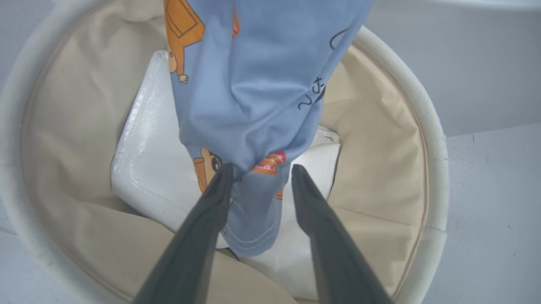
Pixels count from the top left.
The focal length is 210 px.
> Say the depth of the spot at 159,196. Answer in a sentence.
The spot at 159,196 appears at a camera distance of 23.2 centimeters.
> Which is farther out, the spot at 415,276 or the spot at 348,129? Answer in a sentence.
Of the spot at 415,276 and the spot at 348,129, the more distant from the viewpoint is the spot at 348,129.
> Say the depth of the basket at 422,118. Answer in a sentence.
The basket at 422,118 has a depth from the camera of 15.2 centimeters.
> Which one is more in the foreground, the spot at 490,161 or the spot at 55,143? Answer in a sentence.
Of the spot at 490,161 and the spot at 55,143, the camera is closer to the spot at 55,143.
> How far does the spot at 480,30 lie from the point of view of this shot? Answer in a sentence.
In this image, the depth of the spot at 480,30 is roughly 13.3 centimeters.
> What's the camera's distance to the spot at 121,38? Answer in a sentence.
The distance from the camera to the spot at 121,38 is 17.9 centimeters.
